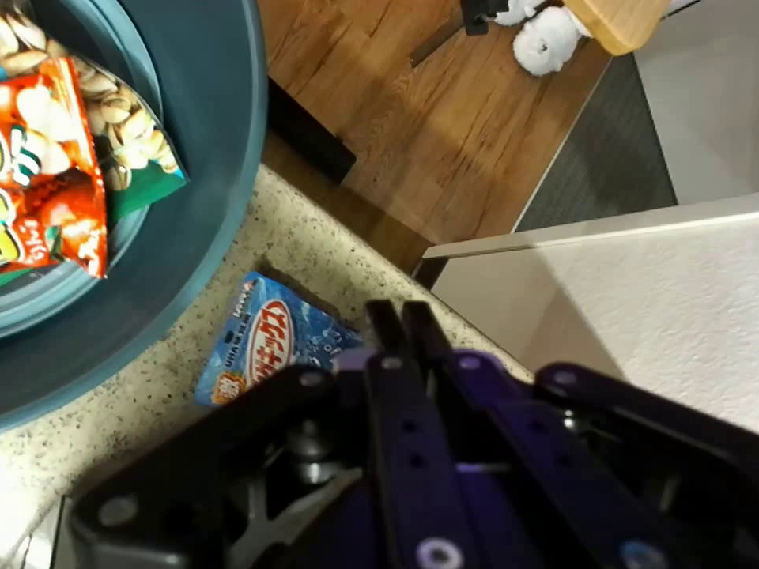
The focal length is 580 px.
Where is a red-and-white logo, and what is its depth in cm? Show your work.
Location: (269, 346)
Edge pixels: (249, 340), (292, 345)
Size in pixels = sqrt((292 - 249)**2 + (345 - 340)**2) = 43 px
Actual size ~ 2.7 cm
Distance = focal length * actual size / size in pixels = 580 * 2.7 / 43 = 36.4 cm
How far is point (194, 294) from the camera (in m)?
0.255
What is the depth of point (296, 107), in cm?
118.3
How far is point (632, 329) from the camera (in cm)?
78.3
